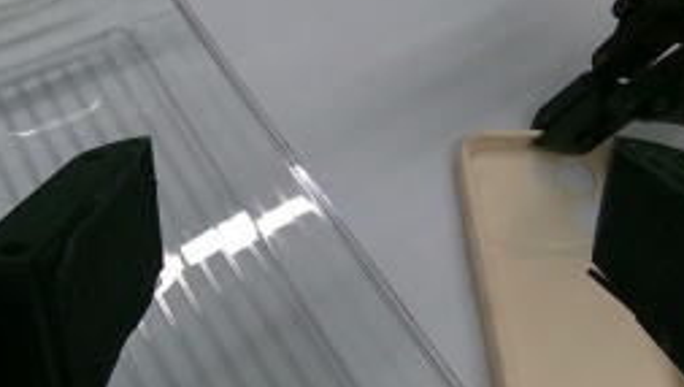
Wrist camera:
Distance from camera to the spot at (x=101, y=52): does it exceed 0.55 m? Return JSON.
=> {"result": false}
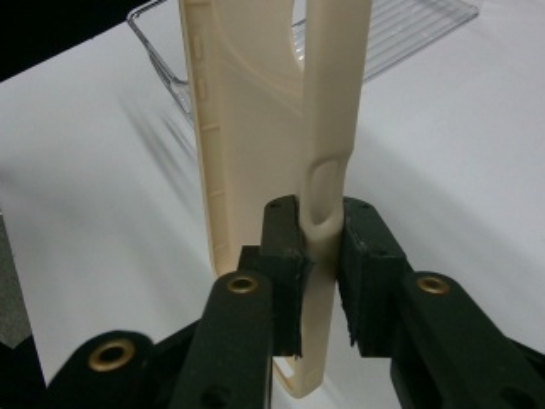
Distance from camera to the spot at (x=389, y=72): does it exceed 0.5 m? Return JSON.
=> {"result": false}
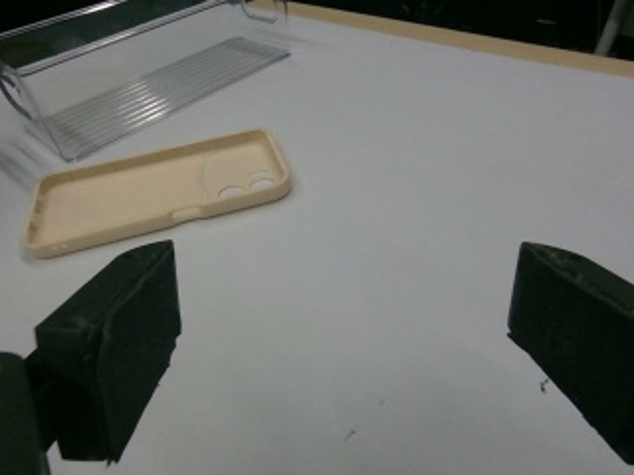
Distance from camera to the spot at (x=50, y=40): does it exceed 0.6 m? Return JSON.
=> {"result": false}
